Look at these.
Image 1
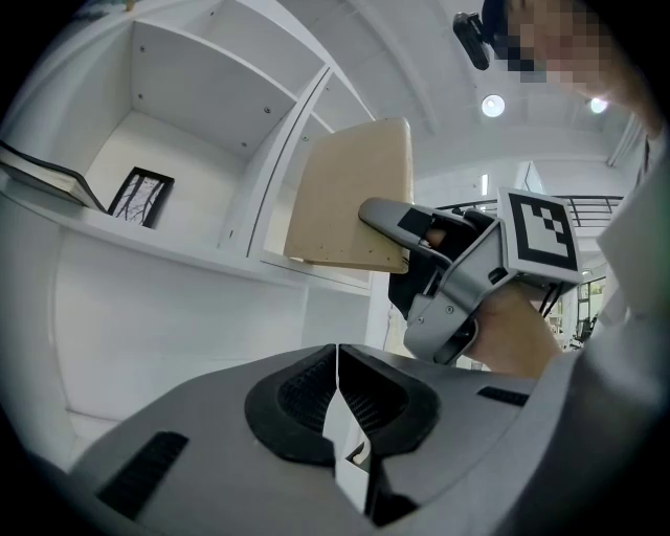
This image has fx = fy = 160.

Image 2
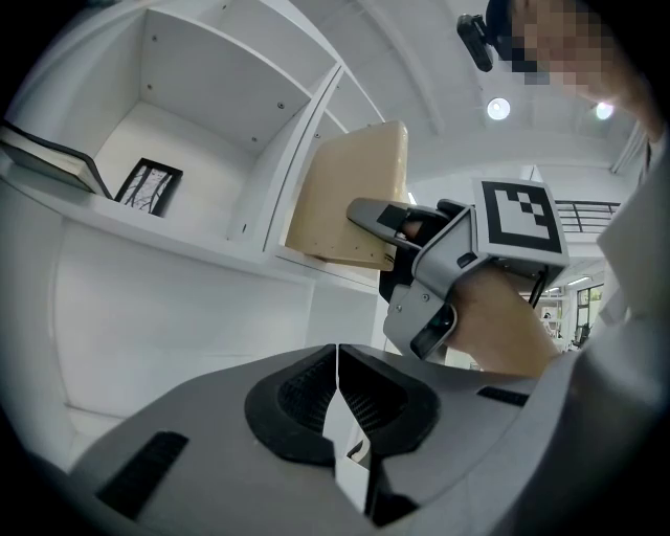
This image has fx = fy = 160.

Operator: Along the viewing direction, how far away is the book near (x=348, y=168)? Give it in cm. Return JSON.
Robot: {"estimate_cm": 19.7}
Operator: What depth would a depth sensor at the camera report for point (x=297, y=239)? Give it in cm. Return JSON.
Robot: {"estimate_cm": 22.7}
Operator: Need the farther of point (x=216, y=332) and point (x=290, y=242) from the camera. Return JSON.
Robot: {"estimate": "point (x=216, y=332)"}
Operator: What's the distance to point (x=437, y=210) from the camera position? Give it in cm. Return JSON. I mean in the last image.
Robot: {"estimate_cm": 10.2}
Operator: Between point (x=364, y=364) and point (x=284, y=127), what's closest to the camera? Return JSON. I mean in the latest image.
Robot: {"estimate": "point (x=364, y=364)"}
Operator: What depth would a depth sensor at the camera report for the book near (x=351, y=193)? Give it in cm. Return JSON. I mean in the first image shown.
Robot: {"estimate_cm": 17.8}
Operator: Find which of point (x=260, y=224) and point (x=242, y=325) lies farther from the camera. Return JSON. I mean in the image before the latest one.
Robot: {"estimate": "point (x=242, y=325)"}
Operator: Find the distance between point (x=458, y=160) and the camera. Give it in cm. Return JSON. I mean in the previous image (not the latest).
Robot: {"estimate_cm": 319.5}
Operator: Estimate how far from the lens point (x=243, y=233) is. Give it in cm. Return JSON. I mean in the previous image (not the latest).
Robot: {"estimate_cm": 16.6}
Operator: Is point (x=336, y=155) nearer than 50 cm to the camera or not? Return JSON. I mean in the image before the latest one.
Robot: {"estimate": true}
